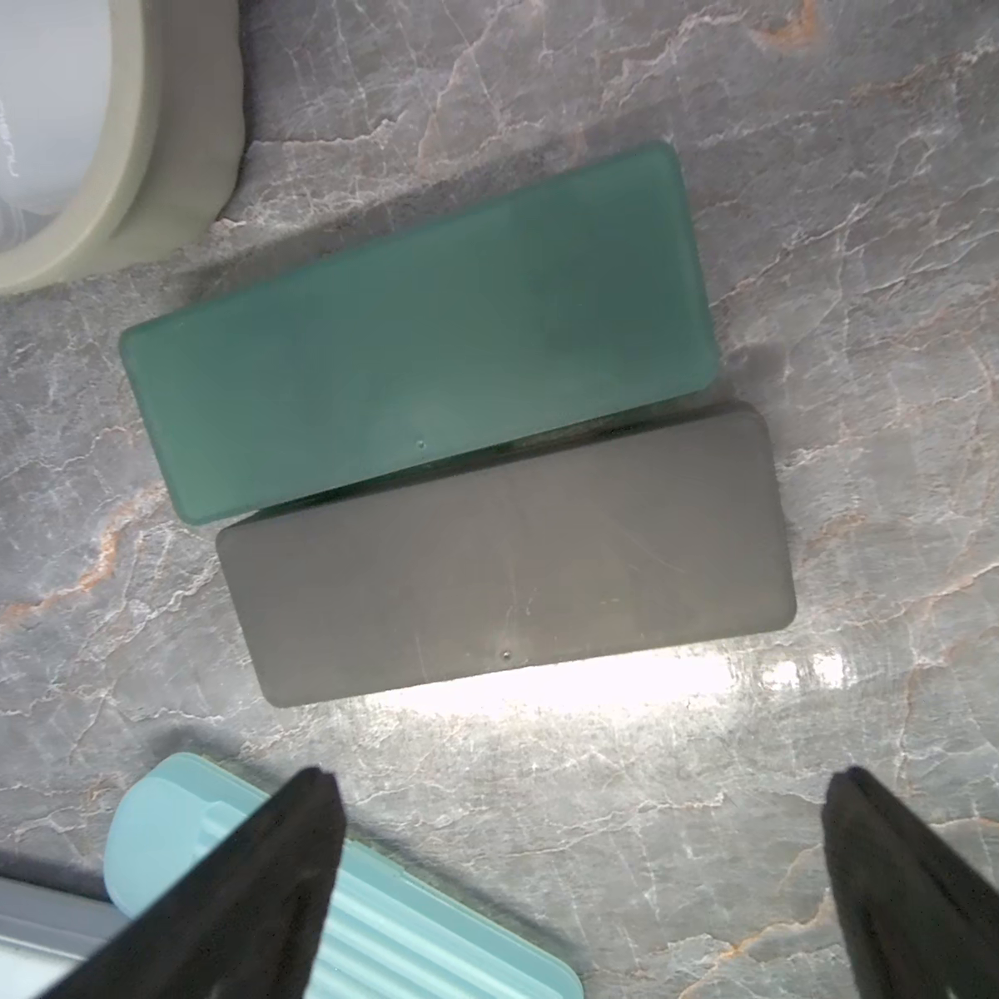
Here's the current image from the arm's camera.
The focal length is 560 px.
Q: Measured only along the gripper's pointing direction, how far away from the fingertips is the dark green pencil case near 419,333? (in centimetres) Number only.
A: 11.2
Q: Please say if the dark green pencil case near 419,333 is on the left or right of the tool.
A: left
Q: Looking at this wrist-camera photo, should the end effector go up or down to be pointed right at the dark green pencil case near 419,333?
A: up
